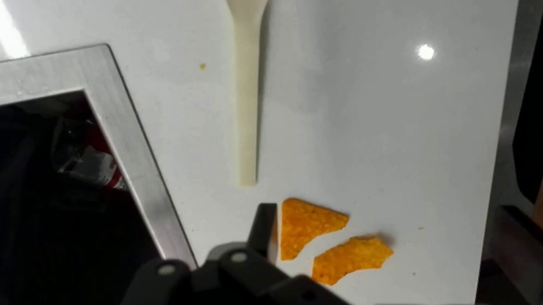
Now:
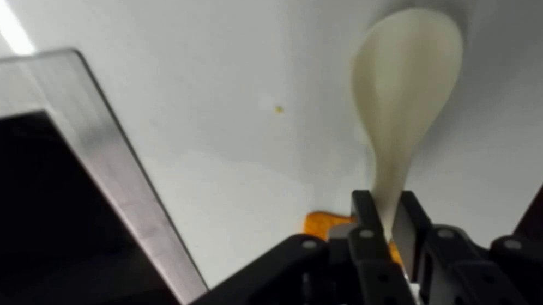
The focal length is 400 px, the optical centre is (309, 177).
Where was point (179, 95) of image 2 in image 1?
[174, 80]
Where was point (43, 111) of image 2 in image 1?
[82, 90]
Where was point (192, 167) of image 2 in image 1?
[185, 145]
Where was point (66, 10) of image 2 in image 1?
[103, 17]
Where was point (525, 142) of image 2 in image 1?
[457, 132]
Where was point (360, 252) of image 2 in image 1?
on the gripper
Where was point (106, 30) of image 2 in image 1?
[126, 30]
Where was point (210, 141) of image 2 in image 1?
[197, 121]
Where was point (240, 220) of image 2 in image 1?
[225, 203]
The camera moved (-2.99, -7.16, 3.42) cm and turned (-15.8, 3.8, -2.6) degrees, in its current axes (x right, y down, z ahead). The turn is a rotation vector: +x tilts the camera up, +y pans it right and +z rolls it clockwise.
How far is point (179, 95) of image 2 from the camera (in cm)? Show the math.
Match in image 1: (174, 80)
Lens distortion: small
Corrected for the turn = (174, 80) rotated by (15.8, -3.8, 2.6) degrees = (133, -61)
Parallax in y = -61 - 95 = -156 px
Pixels from centre = -61 - 177 = -238 px
Depth = (focal length * move down - pixels from centre * move ahead) / parallax = (400 * (-7.16) - (-238) * 3.42) / (-156) = (-2864 - (-813.96)) / (-156) = -2050.04 / (-156) = 13.1 cm
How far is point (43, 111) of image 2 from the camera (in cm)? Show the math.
Match in image 1: (82, 90)
Lens distortion: small
Corrected for the turn = (82, 90) rotated by (15.8, -3.8, 2.6) degrees = (24, -57)
Parallax in y = -57 - 111 = -168 px
Pixels from centre = -57 - 177 = -234 px
Depth = (focal length * move down - pixels from centre * move ahead) / parallax = (400 * (-7.16) - (-234) * 3.42) / (-168) = (-2864 - (-800.28)) / (-168) = -2063.72 / (-168) = 12.3 cm
